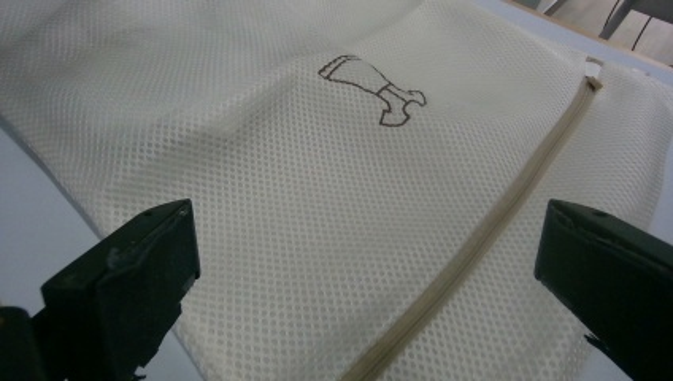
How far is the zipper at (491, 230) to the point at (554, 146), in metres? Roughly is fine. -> The distance is about 0.09 metres.
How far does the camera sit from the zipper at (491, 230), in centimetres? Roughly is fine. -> It's 20 centimetres away.
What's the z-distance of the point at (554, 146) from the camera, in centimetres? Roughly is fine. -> That's 24 centimetres.
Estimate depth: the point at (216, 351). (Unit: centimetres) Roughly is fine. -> 15 centimetres or so.
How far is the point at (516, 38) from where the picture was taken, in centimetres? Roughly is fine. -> That's 31 centimetres.
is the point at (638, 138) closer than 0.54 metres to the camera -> Yes
